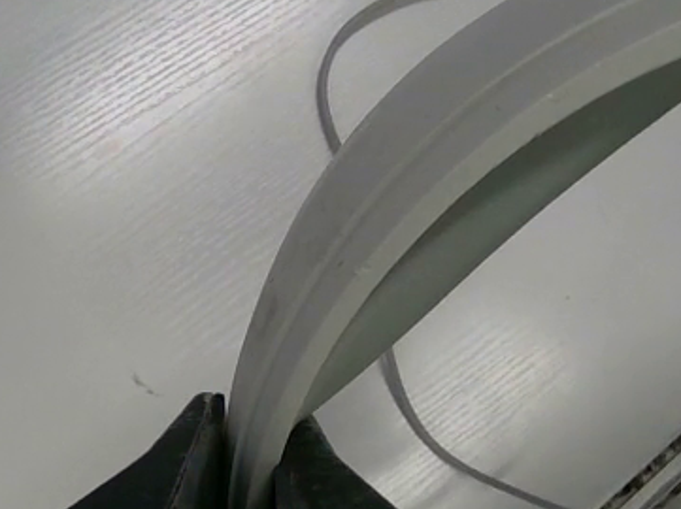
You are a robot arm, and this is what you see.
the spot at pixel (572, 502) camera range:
14.6in
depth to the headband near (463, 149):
3.9in
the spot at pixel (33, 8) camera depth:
12.5in
